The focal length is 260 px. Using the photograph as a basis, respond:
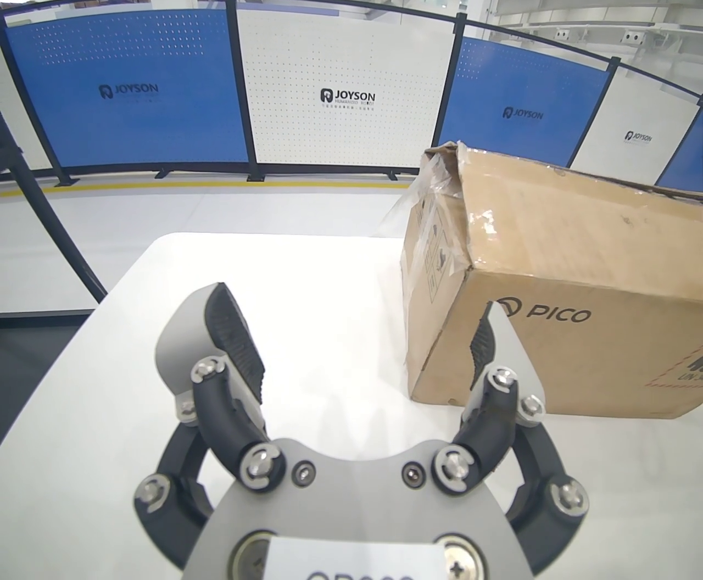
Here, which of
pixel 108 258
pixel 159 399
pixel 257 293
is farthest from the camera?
pixel 108 258

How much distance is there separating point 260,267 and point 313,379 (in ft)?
0.65

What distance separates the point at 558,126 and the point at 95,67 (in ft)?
11.12

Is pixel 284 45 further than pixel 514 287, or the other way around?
pixel 284 45

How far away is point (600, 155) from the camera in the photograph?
226.0 centimetres

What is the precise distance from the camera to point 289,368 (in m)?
0.27

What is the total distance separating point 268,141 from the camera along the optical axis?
1906 millimetres

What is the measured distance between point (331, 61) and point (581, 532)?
2.26 metres

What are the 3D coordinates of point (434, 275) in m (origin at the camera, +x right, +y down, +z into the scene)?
(0.056, -0.011, 0.192)

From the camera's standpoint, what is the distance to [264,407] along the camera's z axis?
0.773ft

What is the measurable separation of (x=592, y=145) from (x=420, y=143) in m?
1.62

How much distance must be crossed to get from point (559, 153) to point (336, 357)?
2.97m

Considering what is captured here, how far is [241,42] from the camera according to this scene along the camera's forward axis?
151.5 centimetres

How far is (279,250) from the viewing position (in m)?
0.42

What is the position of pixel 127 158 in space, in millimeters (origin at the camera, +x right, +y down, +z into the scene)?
(-1699, -966, 1816)

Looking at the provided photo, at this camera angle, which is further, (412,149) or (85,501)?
(412,149)

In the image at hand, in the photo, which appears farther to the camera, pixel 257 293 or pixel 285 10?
pixel 285 10

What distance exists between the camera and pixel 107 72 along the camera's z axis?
4.825 ft

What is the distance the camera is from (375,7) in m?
1.52

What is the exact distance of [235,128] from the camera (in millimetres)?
1818

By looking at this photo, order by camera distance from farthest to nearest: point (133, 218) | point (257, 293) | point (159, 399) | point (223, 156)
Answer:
1. point (223, 156)
2. point (133, 218)
3. point (257, 293)
4. point (159, 399)

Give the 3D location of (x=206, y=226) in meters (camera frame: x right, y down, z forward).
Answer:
(-0.896, -0.377, 1.524)

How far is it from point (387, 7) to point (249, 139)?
1.23m
